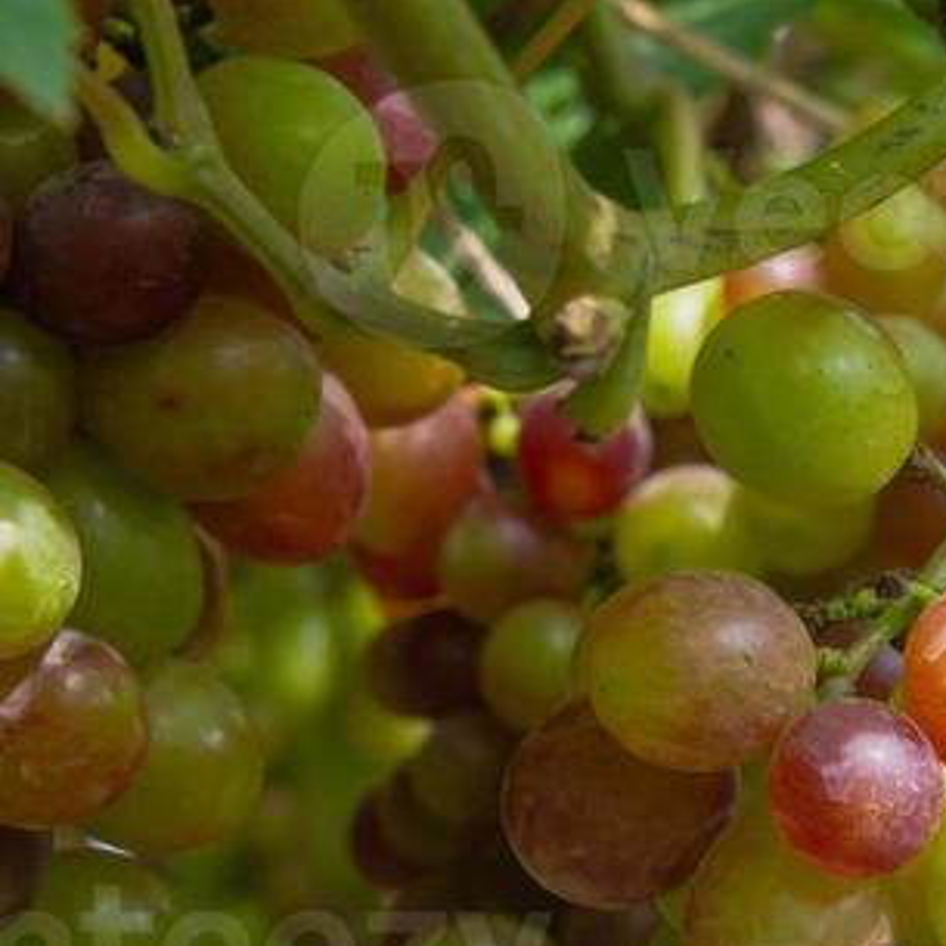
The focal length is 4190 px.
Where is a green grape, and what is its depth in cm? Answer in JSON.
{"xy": [804, 401], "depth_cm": 41.6}
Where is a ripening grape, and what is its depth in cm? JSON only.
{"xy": [783, 941], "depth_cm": 40.0}
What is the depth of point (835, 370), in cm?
41.7
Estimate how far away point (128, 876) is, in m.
0.442
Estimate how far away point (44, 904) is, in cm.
43.5
